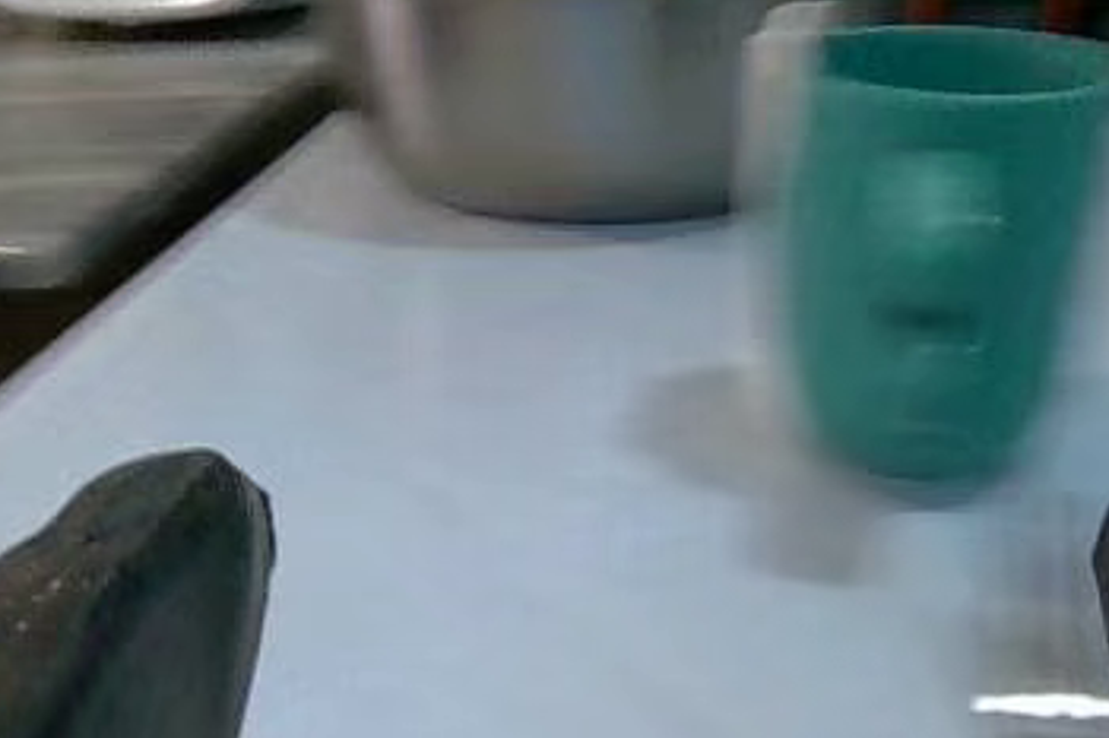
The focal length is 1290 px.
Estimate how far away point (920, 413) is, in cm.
25.8
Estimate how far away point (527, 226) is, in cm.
47.2
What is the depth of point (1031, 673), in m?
0.232
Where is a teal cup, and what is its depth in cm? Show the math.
Position in the image: (936, 248)
Edge pixels: (781, 187), (1075, 290)
Span in pixels = sqrt((1075 - 781)**2 + (290 - 187)**2) = 312 px
Actual span ~ 6.1 cm
Distance from the camera = focal length * actual span / span in pixels = 1290 * 6.1 / 312 = 25.2 cm
